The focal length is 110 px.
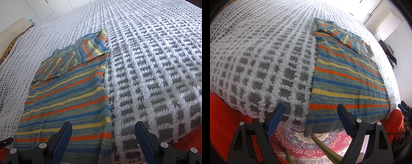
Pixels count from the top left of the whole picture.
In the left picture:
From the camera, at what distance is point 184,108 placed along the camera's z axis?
0.419ft

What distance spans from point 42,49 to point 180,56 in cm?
86.5

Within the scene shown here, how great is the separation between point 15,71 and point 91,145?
0.885 m

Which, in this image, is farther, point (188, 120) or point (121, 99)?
point (121, 99)

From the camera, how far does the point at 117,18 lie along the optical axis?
1.674 feet

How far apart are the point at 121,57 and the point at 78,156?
0.869ft

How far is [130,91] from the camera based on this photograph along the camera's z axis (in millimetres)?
211

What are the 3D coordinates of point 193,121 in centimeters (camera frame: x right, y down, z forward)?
(14.1, 5.4, 11.5)

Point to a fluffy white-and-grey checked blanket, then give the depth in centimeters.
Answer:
(172, 60), 22.1 centimeters

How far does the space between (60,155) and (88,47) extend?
0.392 m

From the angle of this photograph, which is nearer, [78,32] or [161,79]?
[161,79]

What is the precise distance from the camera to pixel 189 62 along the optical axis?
0.640ft

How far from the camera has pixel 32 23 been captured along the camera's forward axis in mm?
1662

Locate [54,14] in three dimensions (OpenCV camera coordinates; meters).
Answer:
(-1.011, -1.512, 1.926)

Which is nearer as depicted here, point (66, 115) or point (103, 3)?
point (66, 115)

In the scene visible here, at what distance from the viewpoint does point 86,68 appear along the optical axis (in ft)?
1.073

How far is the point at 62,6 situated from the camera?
1805mm

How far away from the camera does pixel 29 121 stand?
0.288m
